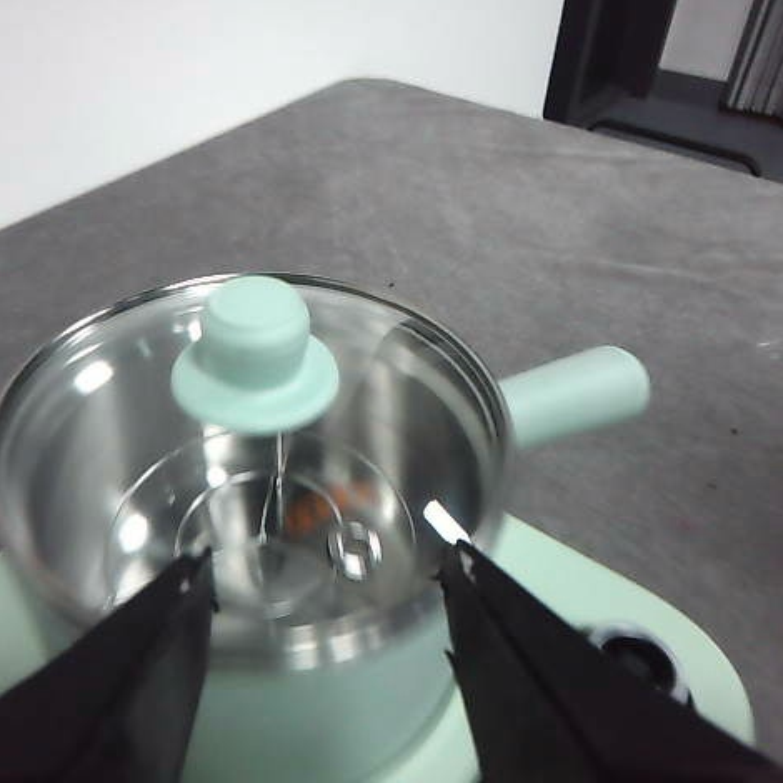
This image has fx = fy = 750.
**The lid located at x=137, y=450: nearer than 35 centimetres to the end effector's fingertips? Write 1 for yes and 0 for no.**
1

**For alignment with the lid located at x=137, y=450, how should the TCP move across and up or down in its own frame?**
left: 7.1 centimetres and down: 4.9 centimetres

